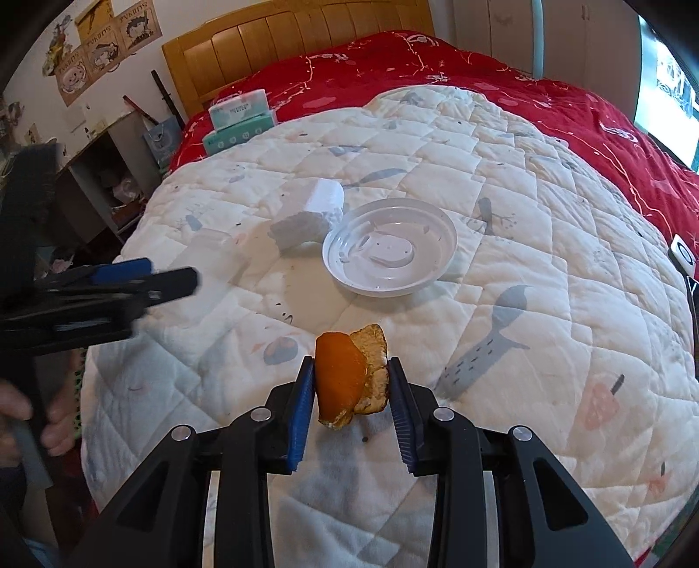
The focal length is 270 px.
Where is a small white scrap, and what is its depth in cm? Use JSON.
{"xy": [311, 208], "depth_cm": 18.6}
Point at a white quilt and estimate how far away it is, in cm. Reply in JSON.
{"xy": [557, 320], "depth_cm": 12.2}
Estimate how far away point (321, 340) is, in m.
0.118
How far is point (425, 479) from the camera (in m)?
0.099
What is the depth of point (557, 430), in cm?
8.8
